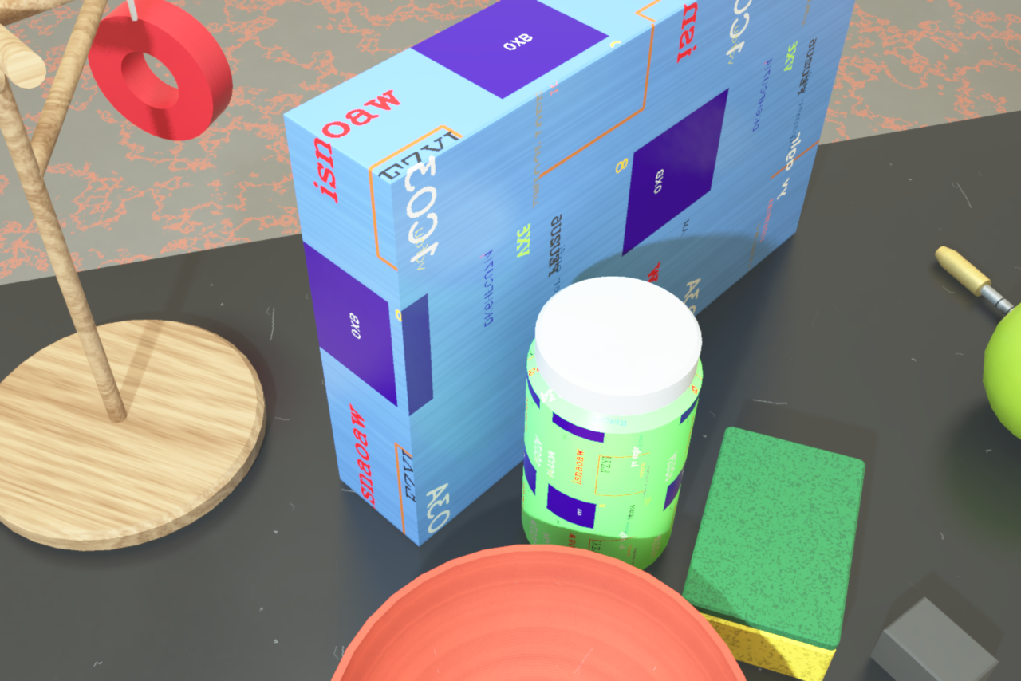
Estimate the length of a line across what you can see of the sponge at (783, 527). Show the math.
Actual size ≈ 10.0 cm
Edge pixels: (749, 663), (805, 445)
Apparent size = √((805 - 749)² + (663 - 445)²) = 225 px
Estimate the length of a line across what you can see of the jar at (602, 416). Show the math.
Actual size ≈ 6.5 cm
Edge pixels: (525, 401), (690, 434)
Apparent size = √((690 - 525)² + (434 - 401)²) = 168 px
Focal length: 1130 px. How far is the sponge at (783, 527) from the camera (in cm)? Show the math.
Distance = focal length × actual size / apparent size = 1130 × 10.0 / 225 = 50.2 cm
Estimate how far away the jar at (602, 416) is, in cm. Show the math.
Distance = focal length × actual size / apparent size = 1130 × 6.5 / 168 = 43.7 cm
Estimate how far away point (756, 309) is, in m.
0.61
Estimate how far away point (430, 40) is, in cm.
41.6
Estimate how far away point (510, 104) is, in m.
0.39
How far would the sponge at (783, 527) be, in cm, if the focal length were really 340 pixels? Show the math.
Distance = focal length × actual size / apparent size = 340 × 10.0 / 225 = 15.1 cm
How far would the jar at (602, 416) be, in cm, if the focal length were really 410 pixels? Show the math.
Distance = focal length × actual size / apparent size = 410 × 6.5 / 168 = 15.9 cm
